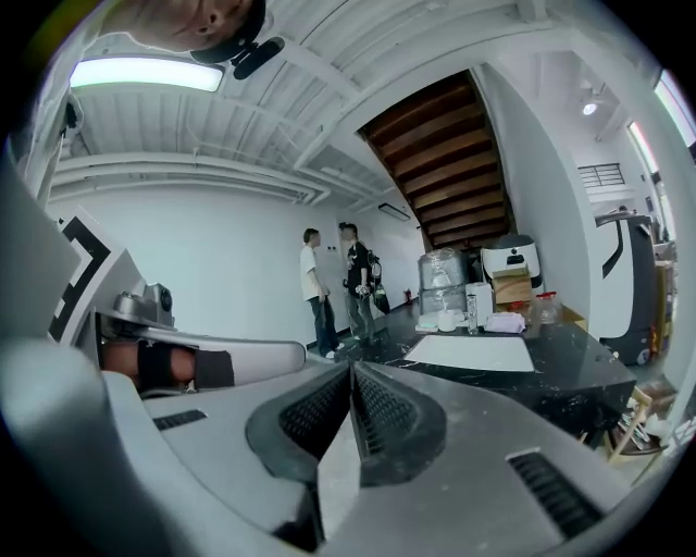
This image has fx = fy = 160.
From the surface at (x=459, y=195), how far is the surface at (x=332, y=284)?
2.341 m.
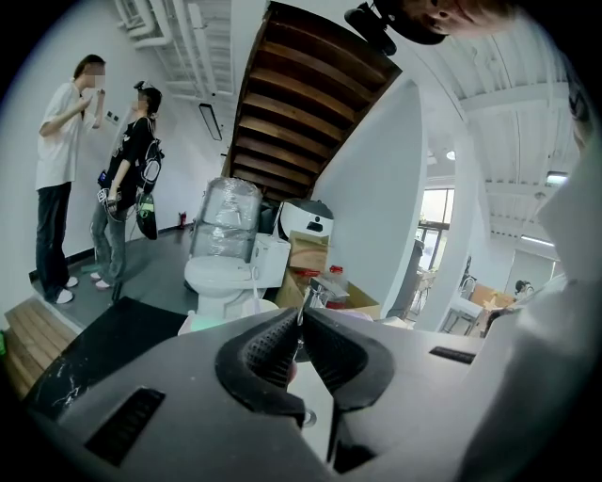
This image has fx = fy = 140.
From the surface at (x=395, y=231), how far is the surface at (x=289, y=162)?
1.612 m.
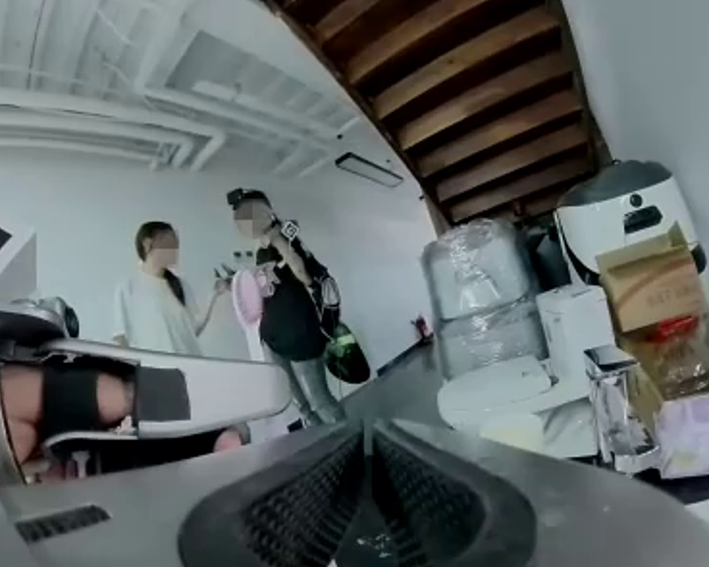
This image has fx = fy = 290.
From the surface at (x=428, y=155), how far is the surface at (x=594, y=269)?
1.442 m.
